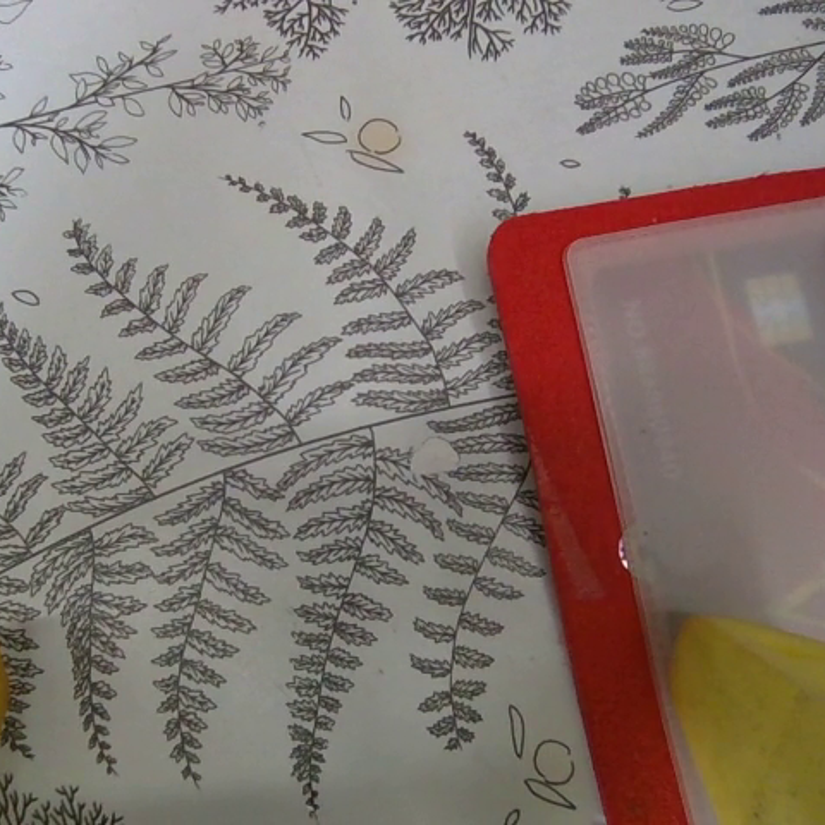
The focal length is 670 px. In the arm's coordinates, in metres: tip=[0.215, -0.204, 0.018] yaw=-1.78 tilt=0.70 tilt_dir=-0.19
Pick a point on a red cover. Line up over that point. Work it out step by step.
Red cover: at (629, 746)
Going straight down, the gripper lands at: (337, 653)
Offset right in the picture ≈ 0.042 m
Offset up in the picture ≈ -0.013 m
Picture right, in the arm's axes = (cos(yaw), sin(yaw)) = (cos(-1.78), sin(-1.78)) = (-0.208, -0.978)
Picture up, in the arm's axes = (-sin(yaw), cos(yaw)) = (0.978, -0.208)
Move = offset right · picture right + offset up · picture up = 0.042 · (-0.208, -0.978) + (-0.013) · (0.978, -0.208) = (-0.021, -0.038) m
New position = tip + move = (0.215, -0.204) + (-0.021, -0.038) = (0.194, -0.242) m
Length of the move = √((-0.021)² + (-0.038)²) = 0.043 m
Already lined up (within 0.02 m)? 0.043 ≥ 0.02, so no
